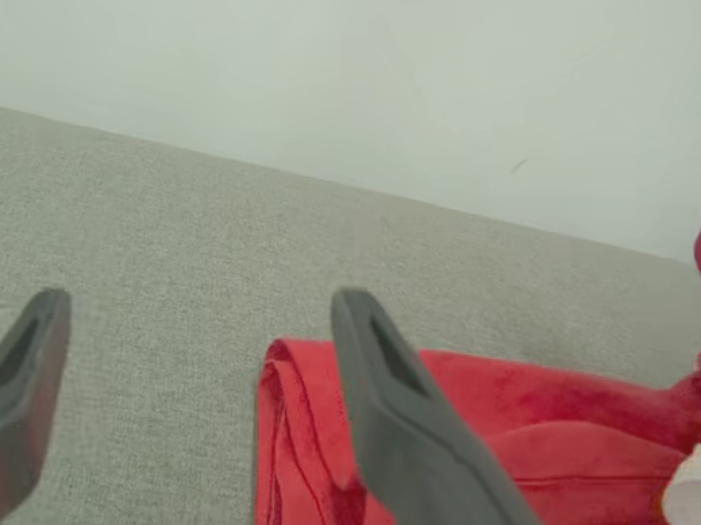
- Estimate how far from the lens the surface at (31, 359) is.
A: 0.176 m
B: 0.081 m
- B
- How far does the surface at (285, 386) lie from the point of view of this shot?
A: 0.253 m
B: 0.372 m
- A
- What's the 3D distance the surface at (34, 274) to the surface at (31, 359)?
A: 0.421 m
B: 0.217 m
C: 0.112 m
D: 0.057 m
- B
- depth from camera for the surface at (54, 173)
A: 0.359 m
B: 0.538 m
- A
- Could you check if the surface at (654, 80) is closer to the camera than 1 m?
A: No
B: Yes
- B
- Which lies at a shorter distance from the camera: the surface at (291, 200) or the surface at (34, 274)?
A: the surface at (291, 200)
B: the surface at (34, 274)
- B
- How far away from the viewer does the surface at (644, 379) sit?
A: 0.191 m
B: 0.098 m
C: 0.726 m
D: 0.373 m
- D
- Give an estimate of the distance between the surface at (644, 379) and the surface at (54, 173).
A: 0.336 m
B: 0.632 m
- A
